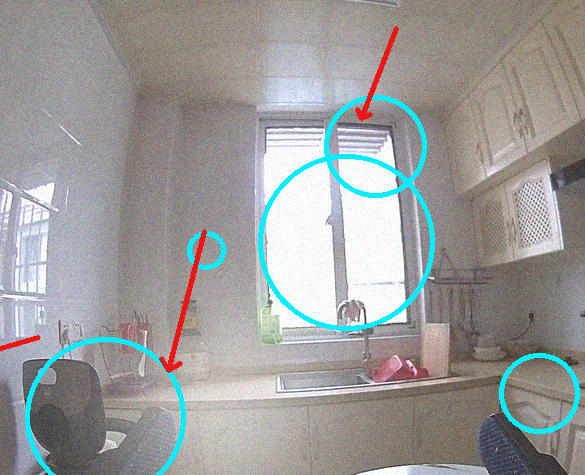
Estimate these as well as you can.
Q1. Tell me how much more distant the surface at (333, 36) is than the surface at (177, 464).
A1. 55 cm

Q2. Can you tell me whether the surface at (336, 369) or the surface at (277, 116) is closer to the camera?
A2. the surface at (336, 369)

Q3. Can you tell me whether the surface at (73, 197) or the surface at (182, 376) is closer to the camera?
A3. the surface at (73, 197)

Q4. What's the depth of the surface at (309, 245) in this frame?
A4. 206 cm

